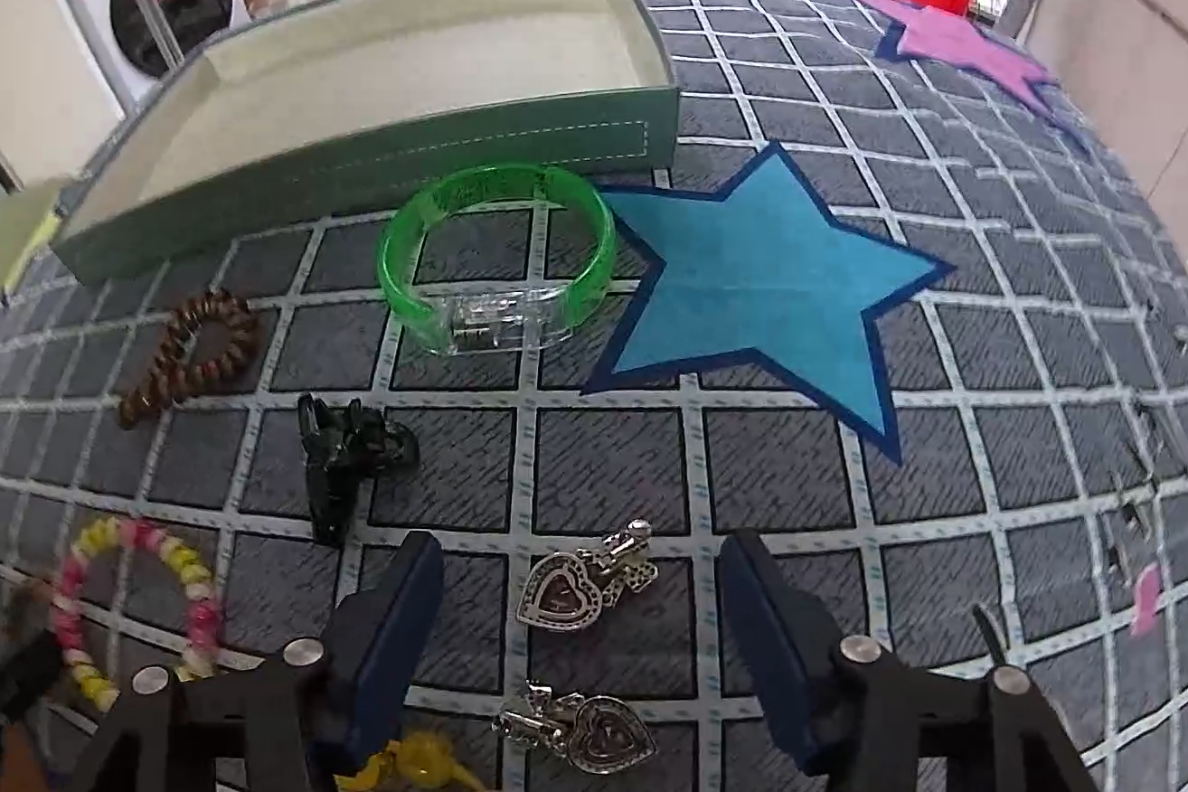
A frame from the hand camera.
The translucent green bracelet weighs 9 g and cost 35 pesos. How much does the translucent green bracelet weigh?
9 g
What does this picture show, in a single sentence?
A two-jawed gripper is poised over small jewellery and hair accessories on a grey checked surface, with star shapes and an open box beyond.
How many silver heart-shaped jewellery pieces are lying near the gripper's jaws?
Two
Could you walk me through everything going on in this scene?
A dark gripper reaches over a grey surface with a white grid pattern, with silver heart-shaped jewellery pieces near its two jaws. Around them lie a black hair clip, a brown coiled band, a beaded bracelet, a clear and green bracelet and something yellow. Farther back are a blue star, a pink star and an open green box.
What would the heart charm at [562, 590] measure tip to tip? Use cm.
3.3 cm
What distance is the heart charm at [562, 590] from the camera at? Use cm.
12.2 cm
